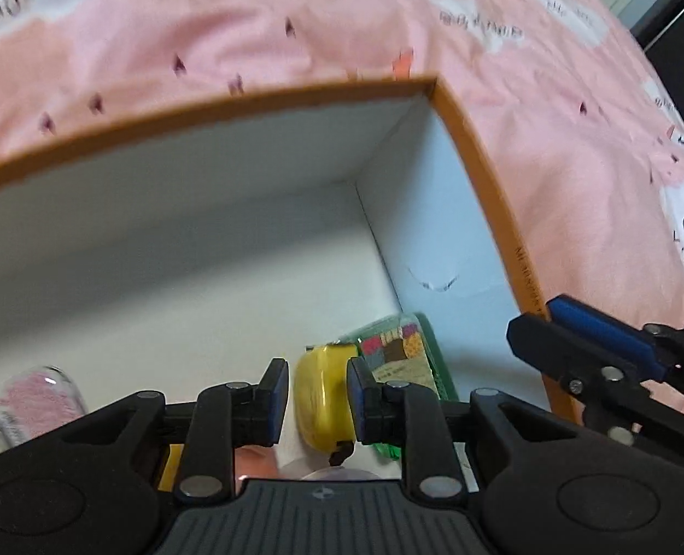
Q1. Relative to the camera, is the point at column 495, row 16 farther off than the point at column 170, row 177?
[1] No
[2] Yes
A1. [2]

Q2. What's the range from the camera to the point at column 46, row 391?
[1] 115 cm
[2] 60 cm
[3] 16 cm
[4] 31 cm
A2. [3]

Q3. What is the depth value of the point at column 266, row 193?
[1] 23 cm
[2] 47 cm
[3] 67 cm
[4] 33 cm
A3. [1]

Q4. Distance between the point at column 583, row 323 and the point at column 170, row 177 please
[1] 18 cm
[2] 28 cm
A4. [1]

